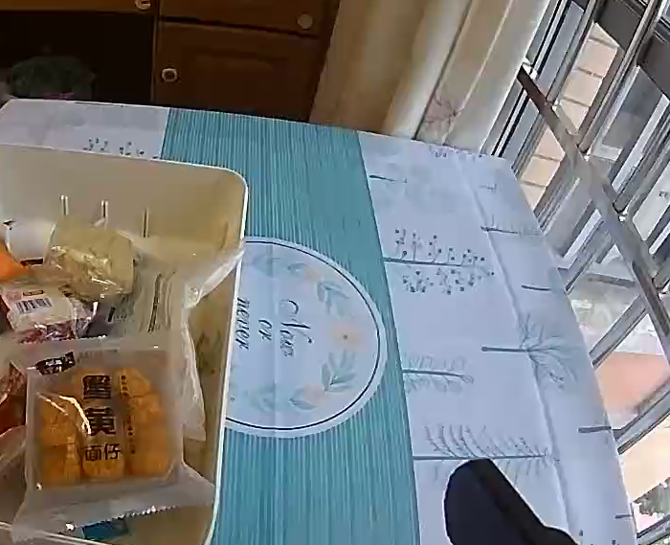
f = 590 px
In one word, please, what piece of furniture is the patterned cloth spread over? Table
Compare the depth of point 39,124 and point 396,544; which is closer to the camera? point 396,544
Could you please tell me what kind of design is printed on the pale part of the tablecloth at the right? Grey-blue trees and branches
For point 287,193 and point 121,306, which is farther from the camera? point 287,193
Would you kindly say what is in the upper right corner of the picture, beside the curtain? It is a window with metal bars.
What's the distance to point 485,533 from the camera position? about 4.0 in
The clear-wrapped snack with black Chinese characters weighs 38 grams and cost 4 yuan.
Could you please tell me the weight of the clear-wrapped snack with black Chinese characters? 38 grams
Who's closer to the camera, point 617,23 or the white plastic bin at 233,261? the white plastic bin at 233,261
